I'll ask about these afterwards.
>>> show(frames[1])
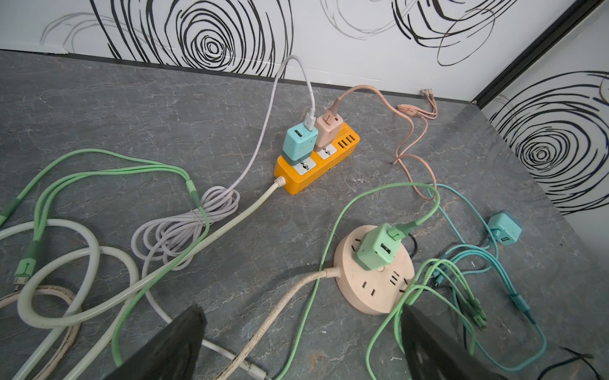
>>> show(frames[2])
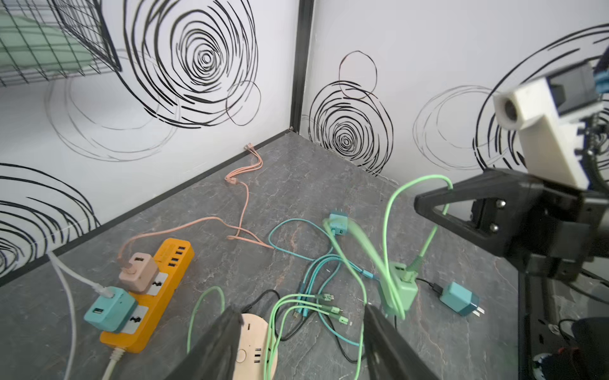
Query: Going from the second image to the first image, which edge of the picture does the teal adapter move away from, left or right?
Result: left
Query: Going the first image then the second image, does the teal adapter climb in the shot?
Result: no
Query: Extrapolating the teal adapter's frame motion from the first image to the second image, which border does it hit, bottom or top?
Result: bottom
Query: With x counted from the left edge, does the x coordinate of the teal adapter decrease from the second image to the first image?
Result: no
